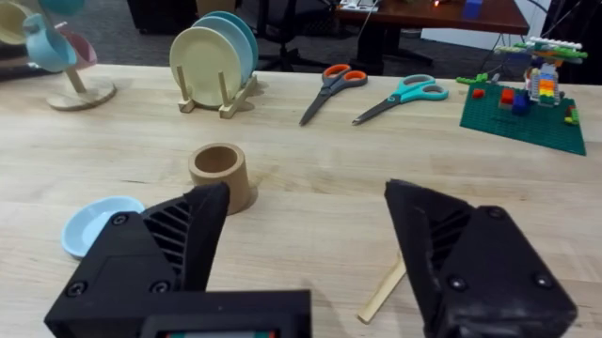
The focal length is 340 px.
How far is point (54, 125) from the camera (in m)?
0.51
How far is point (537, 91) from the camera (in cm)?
45.2
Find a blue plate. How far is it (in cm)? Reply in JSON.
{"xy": [85, 225], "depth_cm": 35.8}
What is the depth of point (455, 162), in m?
0.45
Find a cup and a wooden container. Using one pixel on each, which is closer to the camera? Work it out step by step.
Cup: at (51, 52), depth: about 46.8 cm
Wooden container: at (216, 162), depth: about 38.2 cm
Compare the depths: 38.2 < 46.8
Closer: wooden container
